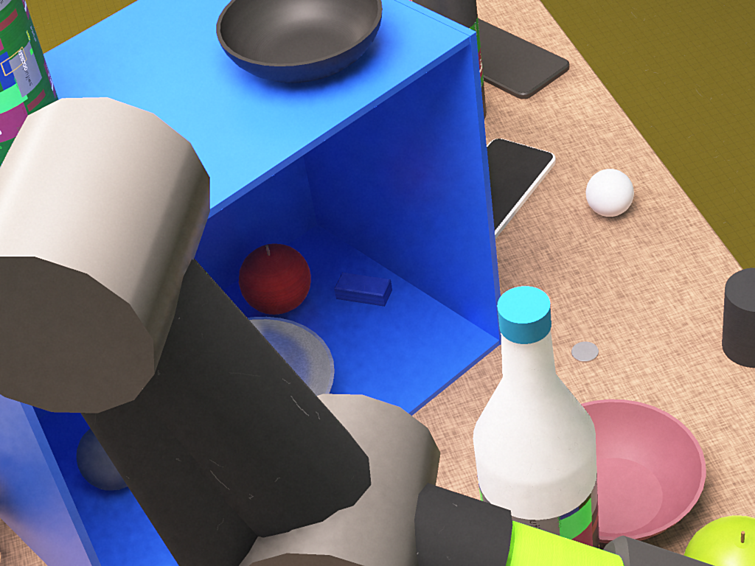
### distance from camera to the bowl located at [297, 36]?
1033 millimeters.

### What's the camera depth reading for the ball located at [610, 192]?
1295 millimeters.

### Which has the larger distance to the camera, the coin located at [585, 351] or the bottle located at [537, 431]?
The coin.

